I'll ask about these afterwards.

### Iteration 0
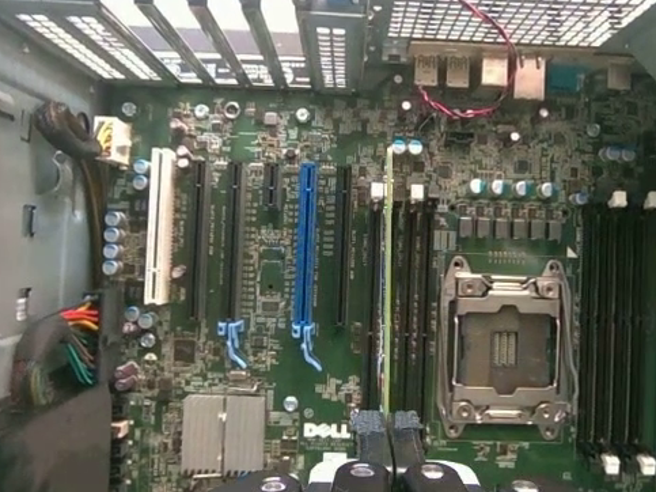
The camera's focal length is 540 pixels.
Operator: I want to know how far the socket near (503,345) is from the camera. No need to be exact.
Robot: 30 centimeters.
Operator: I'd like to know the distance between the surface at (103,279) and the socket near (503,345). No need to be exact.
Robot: 23 centimeters.

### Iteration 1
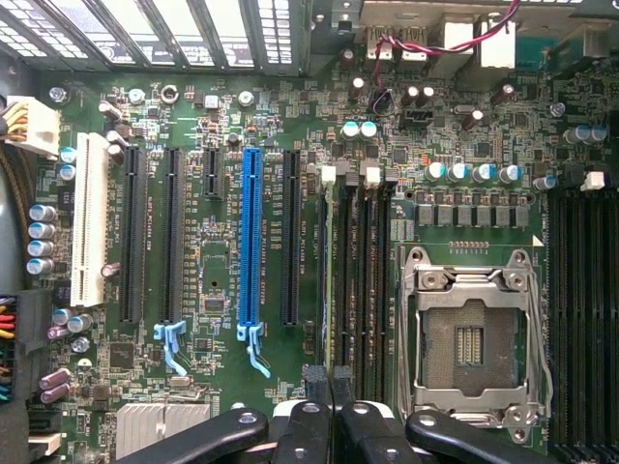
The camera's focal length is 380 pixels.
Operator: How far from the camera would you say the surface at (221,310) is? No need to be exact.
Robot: 20 centimeters.
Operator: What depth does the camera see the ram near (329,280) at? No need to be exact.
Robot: 20 centimeters.
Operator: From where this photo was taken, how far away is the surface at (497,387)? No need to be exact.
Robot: 20 centimeters.
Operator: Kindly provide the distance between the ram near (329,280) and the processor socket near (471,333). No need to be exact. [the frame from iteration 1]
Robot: 8 centimeters.
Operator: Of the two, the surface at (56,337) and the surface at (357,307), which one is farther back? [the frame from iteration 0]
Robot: The surface at (357,307).

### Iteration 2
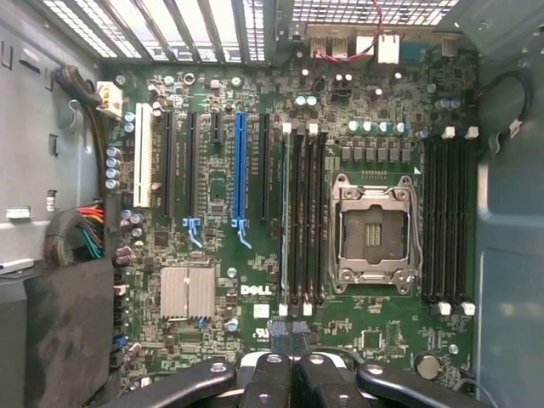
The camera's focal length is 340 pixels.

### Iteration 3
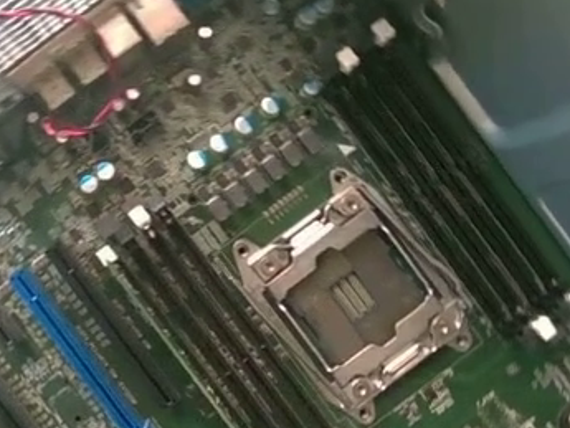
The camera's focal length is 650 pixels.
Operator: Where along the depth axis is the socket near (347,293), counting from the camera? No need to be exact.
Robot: 31 centimeters.
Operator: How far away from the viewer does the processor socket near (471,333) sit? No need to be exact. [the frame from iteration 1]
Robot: 20 centimeters.
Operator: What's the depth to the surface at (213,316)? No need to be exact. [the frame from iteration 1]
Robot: 20 centimeters.
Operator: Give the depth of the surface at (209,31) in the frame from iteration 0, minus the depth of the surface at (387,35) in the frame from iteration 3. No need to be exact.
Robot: -7 centimeters.
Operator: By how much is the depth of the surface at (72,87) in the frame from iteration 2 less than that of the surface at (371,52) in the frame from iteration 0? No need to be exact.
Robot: 6 centimeters.
